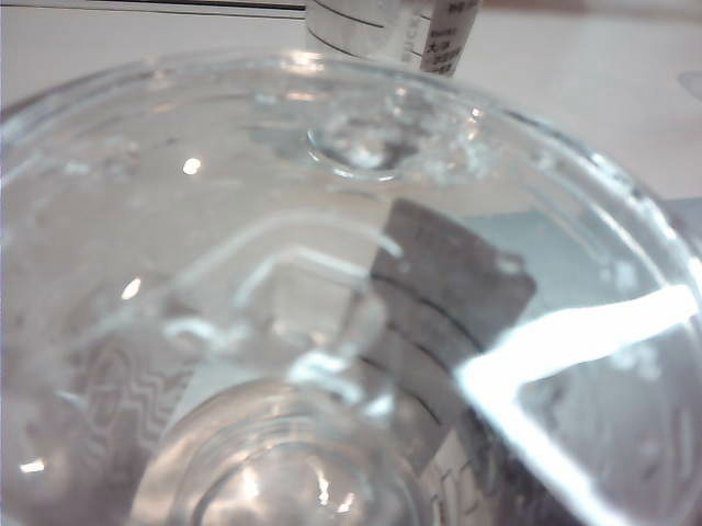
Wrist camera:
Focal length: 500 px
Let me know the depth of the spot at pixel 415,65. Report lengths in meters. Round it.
0.21 m.

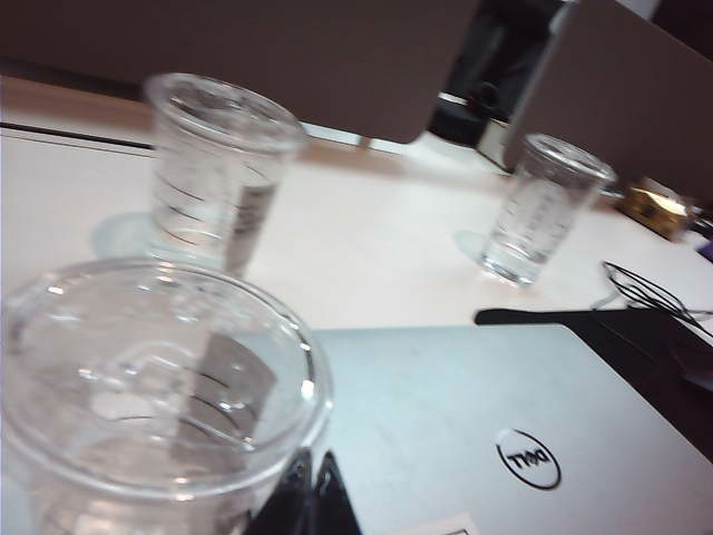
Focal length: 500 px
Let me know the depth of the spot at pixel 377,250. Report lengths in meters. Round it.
0.51 m.

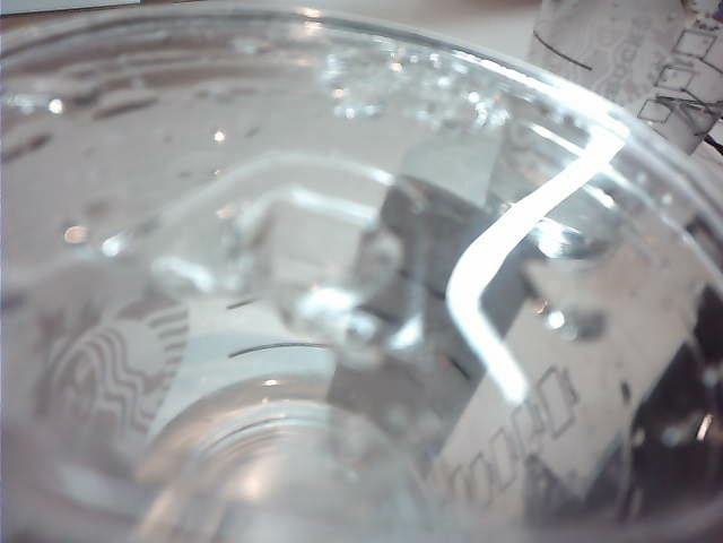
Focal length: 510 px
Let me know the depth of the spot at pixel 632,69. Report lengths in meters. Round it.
0.17 m.

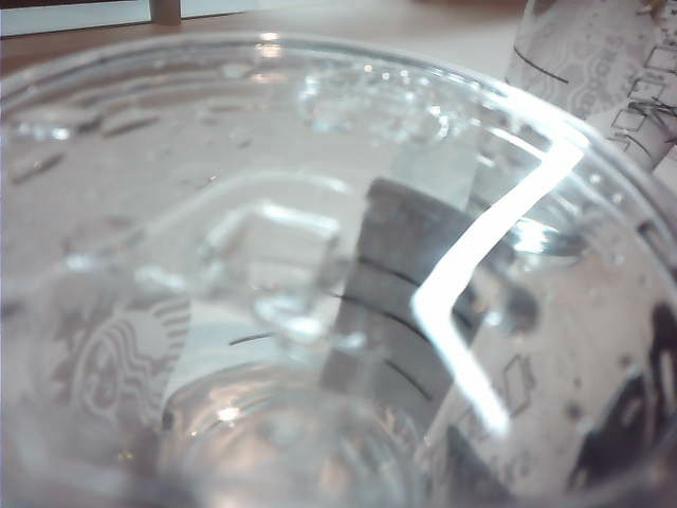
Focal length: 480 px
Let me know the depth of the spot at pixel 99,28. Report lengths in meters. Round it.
0.36 m.

